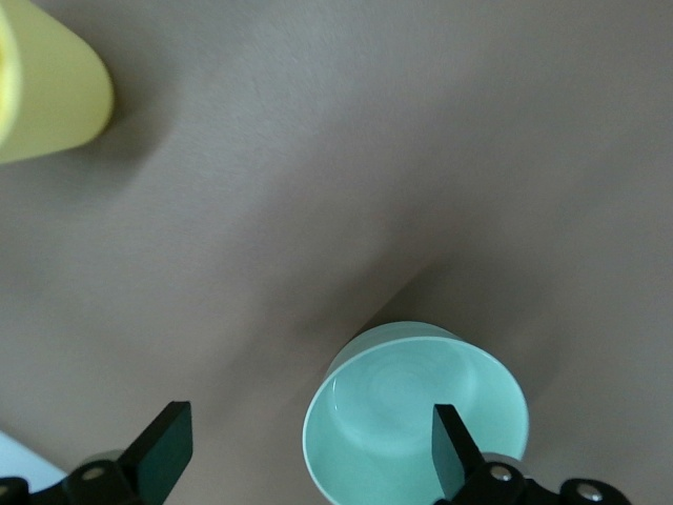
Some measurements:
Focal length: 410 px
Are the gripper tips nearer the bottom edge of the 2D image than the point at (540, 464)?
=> no
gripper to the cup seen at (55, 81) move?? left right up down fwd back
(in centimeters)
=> left 9.3; up 12.7; back 0.6
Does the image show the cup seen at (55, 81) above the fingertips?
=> yes
